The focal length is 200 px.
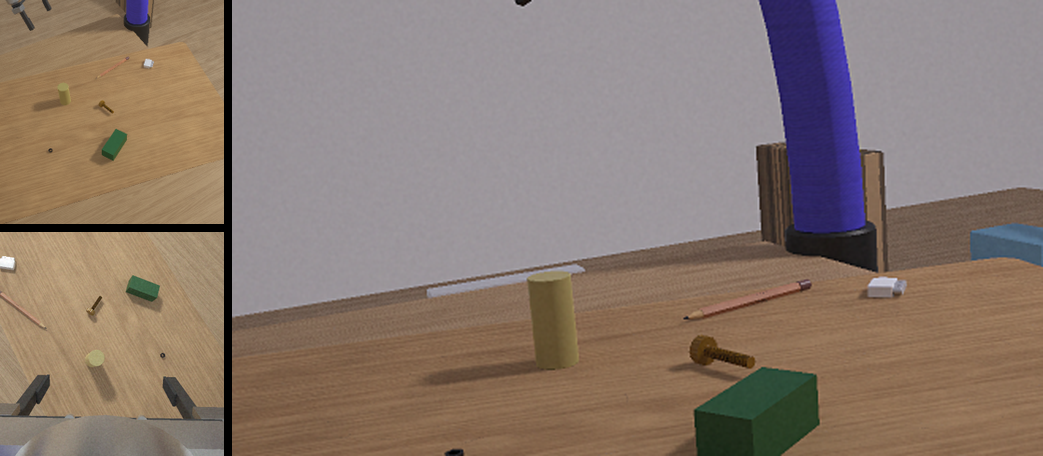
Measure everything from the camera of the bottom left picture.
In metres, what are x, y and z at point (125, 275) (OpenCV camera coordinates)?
(0.034, -0.171, 0.466)

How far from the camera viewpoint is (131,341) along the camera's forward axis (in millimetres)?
445

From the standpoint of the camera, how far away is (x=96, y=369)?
41.8cm

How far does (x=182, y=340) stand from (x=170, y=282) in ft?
0.49

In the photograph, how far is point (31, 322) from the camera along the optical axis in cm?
39.8

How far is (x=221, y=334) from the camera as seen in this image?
0.51 meters

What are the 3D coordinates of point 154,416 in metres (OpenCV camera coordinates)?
(0.089, 0.148, 0.434)

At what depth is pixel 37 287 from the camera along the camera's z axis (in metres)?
0.41

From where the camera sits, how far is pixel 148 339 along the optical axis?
456 mm

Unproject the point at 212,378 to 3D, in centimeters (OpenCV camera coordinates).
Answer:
(23.4, 7.9, 48.0)

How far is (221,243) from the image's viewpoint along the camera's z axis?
556 millimetres

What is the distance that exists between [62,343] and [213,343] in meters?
0.37

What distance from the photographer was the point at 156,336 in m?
0.46

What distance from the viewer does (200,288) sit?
1.685 ft
